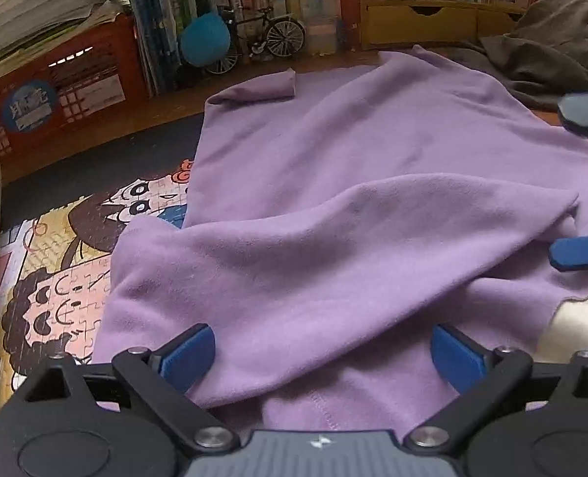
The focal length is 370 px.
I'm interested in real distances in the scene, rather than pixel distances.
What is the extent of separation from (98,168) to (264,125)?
0.575 feet

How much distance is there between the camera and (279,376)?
13.6cm

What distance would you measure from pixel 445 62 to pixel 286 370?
0.46 m

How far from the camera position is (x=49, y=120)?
43.9 centimetres

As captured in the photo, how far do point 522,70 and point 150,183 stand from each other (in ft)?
1.54

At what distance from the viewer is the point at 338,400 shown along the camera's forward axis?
0.13 m

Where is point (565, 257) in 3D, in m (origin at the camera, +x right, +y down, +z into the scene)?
(0.132, 0.009, 0.144)

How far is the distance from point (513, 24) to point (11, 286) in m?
0.90

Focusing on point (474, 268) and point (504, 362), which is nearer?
point (504, 362)

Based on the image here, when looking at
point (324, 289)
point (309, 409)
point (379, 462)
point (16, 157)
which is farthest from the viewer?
point (16, 157)

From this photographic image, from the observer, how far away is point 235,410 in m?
0.14

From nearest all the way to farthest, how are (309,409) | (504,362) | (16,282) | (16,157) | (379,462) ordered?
(379,462)
(504,362)
(309,409)
(16,282)
(16,157)

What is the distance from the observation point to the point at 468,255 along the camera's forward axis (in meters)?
0.16

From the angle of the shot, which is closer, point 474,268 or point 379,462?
point 379,462

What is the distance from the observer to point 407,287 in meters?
0.15

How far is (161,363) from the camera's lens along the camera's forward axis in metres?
0.10

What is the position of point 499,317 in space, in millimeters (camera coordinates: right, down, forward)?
(90, 35, 142)

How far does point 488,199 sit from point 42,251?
1.005 ft

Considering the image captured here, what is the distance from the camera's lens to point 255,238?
171 mm

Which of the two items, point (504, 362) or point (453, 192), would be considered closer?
point (504, 362)

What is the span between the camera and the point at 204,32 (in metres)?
0.45

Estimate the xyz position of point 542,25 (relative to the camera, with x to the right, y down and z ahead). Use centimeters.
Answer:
(34.0, -30.5, 36.5)

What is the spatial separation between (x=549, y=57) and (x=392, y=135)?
0.953 feet
